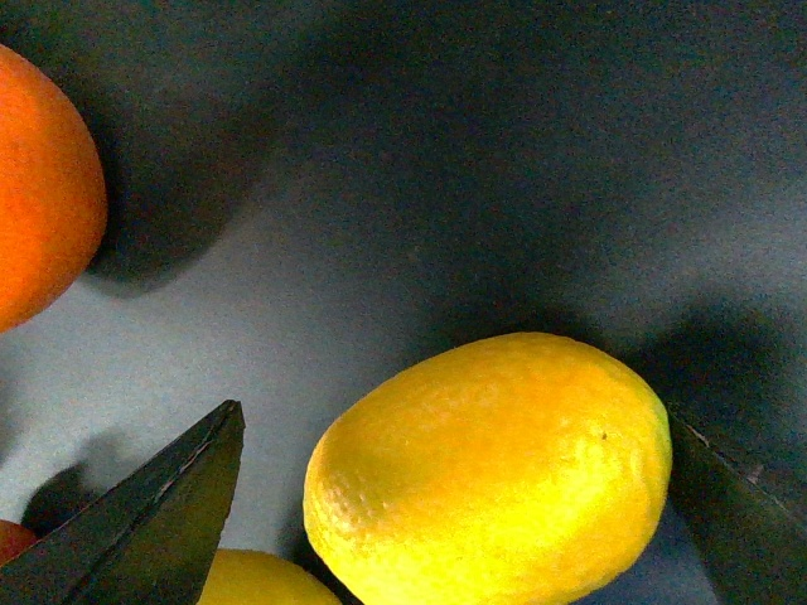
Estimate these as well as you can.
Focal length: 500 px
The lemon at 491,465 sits 2 cm from the gripper's fingertips.
